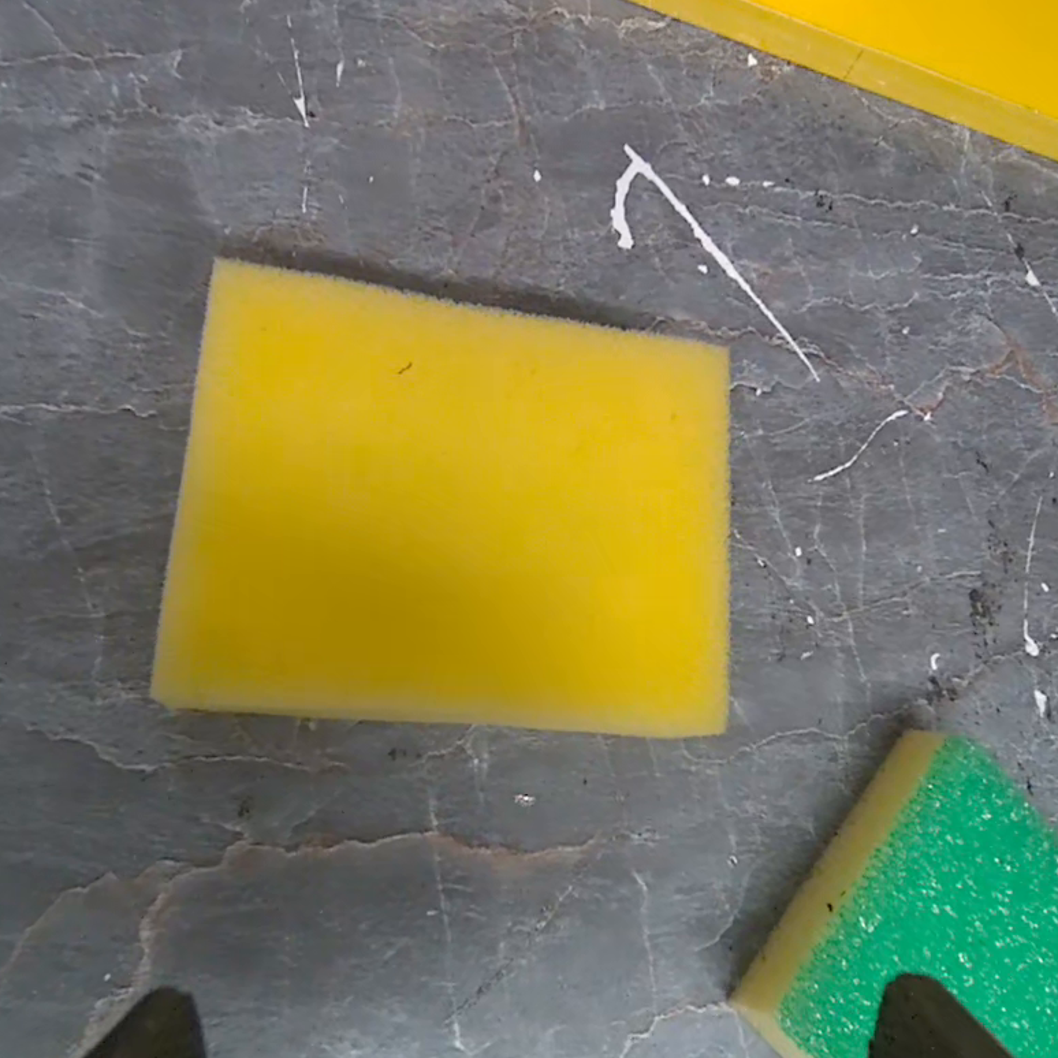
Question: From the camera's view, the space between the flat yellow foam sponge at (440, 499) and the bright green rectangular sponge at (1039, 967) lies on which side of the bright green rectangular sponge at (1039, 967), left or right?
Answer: Left

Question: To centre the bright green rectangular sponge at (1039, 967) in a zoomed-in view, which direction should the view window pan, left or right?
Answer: Right

